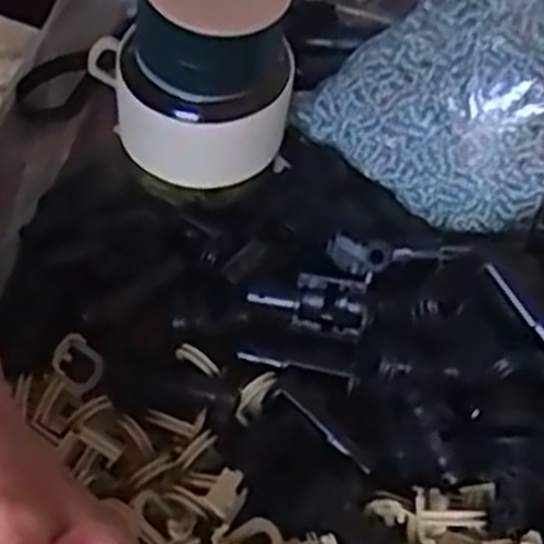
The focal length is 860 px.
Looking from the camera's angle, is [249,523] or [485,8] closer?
[249,523]

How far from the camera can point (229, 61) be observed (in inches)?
14.84

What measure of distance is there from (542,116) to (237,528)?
0.210m

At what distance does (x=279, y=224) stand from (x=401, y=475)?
0.121 meters

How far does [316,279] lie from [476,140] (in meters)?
0.091

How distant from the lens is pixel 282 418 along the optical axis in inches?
14.19

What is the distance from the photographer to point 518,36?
1.243 feet

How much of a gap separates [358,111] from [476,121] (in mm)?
55

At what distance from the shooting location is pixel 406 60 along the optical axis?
0.400 m

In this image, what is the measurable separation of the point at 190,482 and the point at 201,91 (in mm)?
163

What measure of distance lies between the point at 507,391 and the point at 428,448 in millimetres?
40

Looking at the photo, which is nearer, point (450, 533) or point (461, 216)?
point (450, 533)

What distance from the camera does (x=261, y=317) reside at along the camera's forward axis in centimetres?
38.5

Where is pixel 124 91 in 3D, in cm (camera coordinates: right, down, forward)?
(-6.5, -7.9, 38.1)

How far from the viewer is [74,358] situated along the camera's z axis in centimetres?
37.1

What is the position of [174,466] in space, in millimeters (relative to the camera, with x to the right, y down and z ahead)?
(-40, 80, 348)

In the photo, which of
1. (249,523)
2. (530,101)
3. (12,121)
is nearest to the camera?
(249,523)

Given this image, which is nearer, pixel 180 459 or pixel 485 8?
pixel 180 459

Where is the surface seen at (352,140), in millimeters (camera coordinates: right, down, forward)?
(37, -62, 418)

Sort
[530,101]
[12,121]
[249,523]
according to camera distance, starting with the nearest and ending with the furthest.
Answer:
[249,523] → [530,101] → [12,121]

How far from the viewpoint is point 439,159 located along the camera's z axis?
397mm

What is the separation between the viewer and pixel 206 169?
39.0 centimetres

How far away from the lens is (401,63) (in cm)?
40.1
